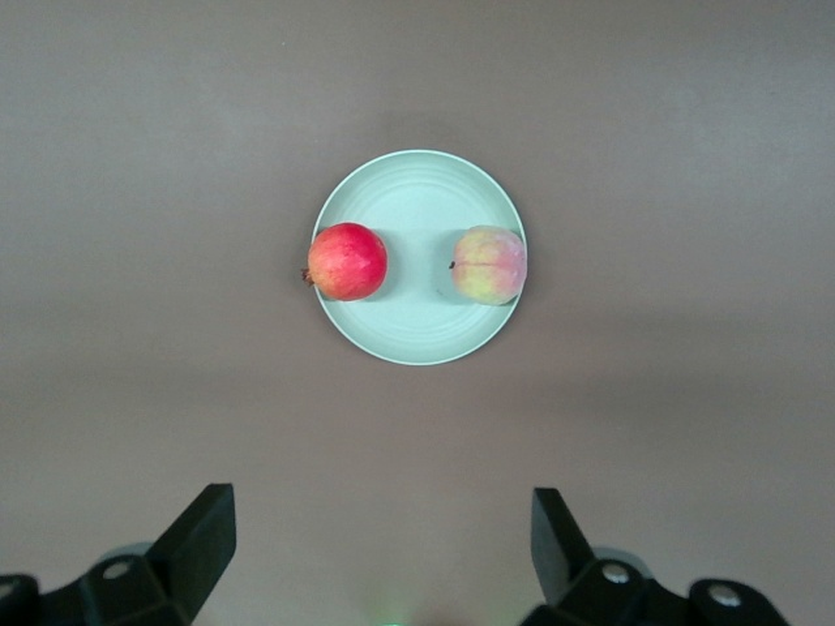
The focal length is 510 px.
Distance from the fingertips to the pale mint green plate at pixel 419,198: 41.0 cm.
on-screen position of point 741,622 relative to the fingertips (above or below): Below.
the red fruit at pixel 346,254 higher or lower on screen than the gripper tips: Higher.
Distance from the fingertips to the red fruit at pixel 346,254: 33.5 cm.
